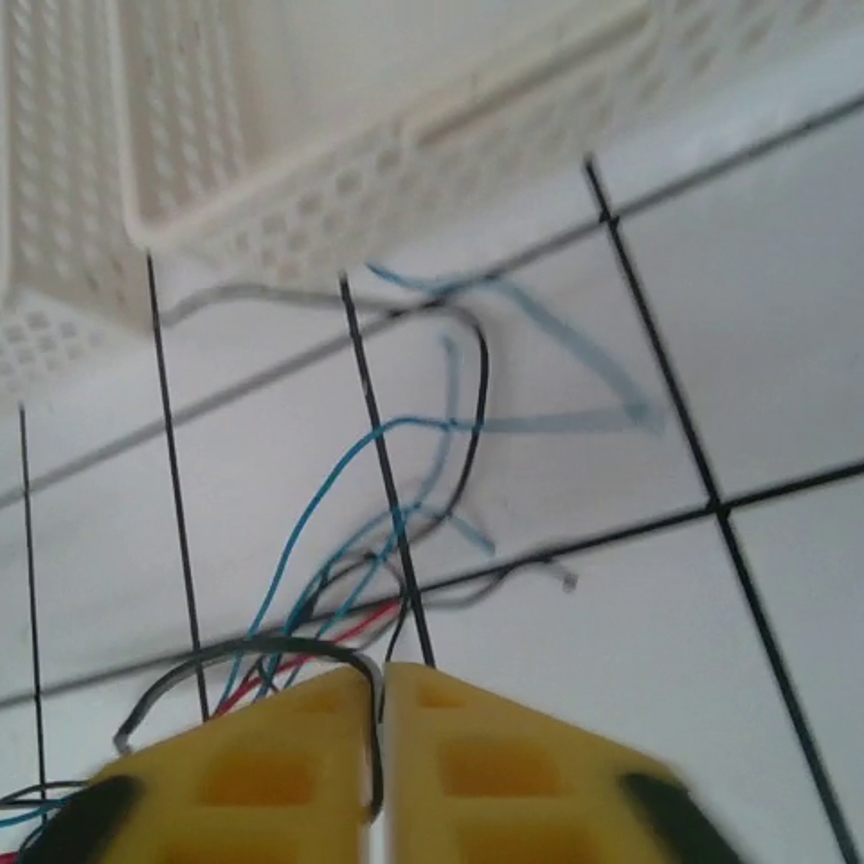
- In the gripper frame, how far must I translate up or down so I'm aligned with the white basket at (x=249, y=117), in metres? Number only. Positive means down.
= -0.060
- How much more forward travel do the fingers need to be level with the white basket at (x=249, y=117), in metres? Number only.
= 0.273
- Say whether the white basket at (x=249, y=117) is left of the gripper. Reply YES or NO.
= YES
